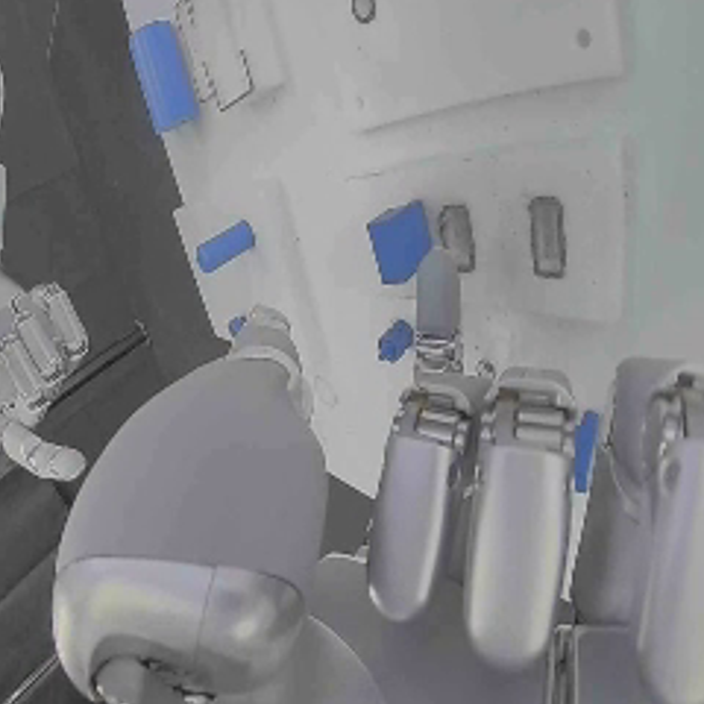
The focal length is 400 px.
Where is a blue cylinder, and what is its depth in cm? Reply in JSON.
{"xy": [162, 74], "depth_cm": 21.5}
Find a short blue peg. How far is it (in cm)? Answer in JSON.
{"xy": [403, 242], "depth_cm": 14.2}
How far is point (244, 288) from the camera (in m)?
0.28
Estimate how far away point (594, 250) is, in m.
0.11
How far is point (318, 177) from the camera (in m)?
0.19
